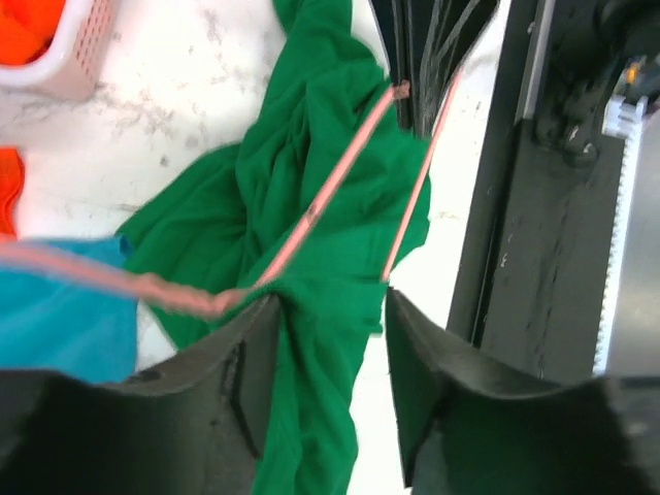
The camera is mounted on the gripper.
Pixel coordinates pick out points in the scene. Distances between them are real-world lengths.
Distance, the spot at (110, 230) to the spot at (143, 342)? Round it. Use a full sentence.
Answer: The distance from the spot at (110, 230) to the spot at (143, 342) is 4in.
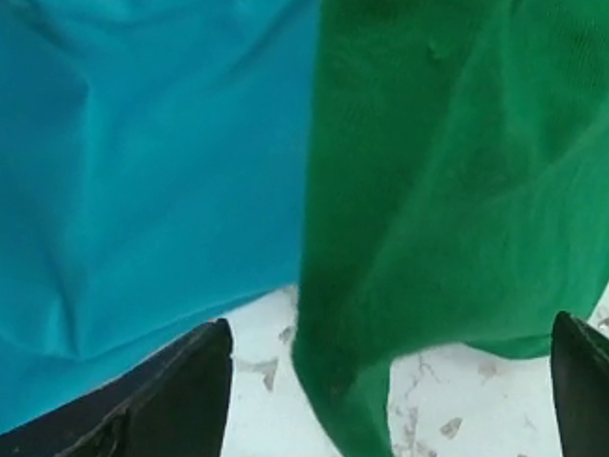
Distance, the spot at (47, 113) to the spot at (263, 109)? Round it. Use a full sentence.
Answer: The distance from the spot at (47, 113) to the spot at (263, 109) is 4in.
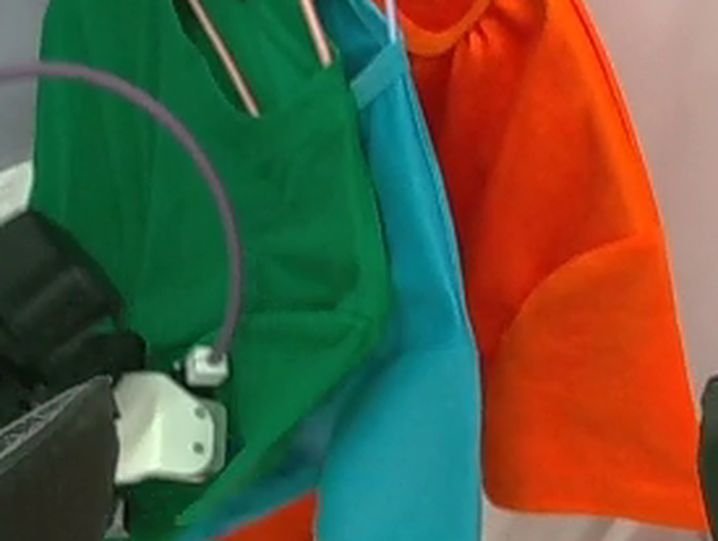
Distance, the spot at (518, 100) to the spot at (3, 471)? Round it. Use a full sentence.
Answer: The distance from the spot at (518, 100) to the spot at (3, 471) is 13in.
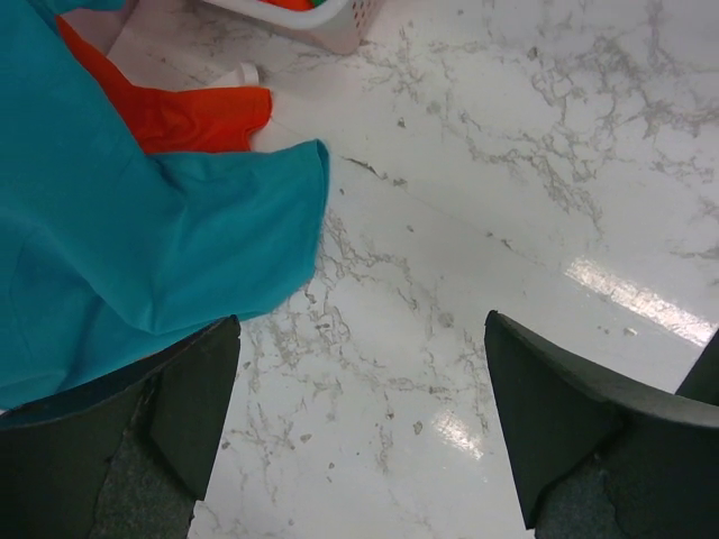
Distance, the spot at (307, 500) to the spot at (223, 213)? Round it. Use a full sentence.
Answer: The distance from the spot at (307, 500) to the spot at (223, 213) is 11in.
